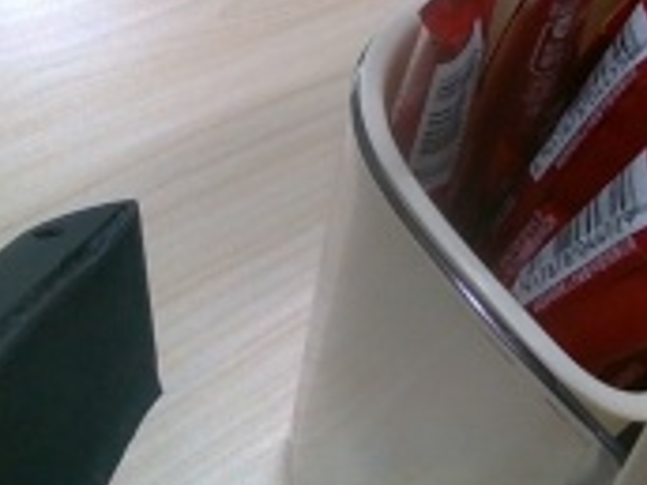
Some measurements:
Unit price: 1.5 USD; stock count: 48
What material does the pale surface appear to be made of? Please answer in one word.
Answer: Wood
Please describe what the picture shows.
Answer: The picture shows a cream container filled with red packets bearing barcodes, on a pale wood-grain surface, with a dark object at the left edge.
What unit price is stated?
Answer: The stated unit price is 1.5 USD.
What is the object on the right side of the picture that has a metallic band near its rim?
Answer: It is a cream-coloured container holding red packets.
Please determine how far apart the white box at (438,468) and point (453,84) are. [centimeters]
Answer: 6.4 cm
